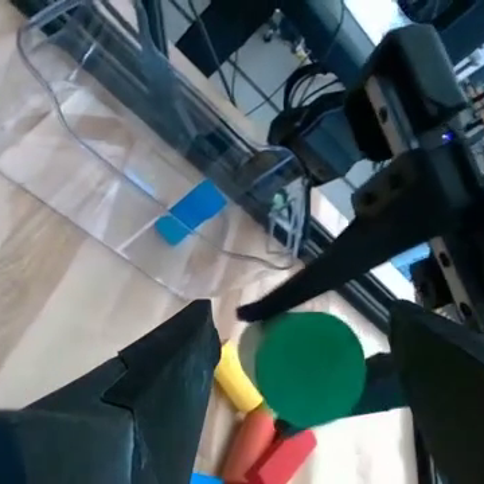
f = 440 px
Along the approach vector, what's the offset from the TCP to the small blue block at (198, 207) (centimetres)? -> Roughly 29.8 centimetres.
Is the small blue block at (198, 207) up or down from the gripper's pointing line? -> Down.
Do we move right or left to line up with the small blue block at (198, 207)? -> Left.
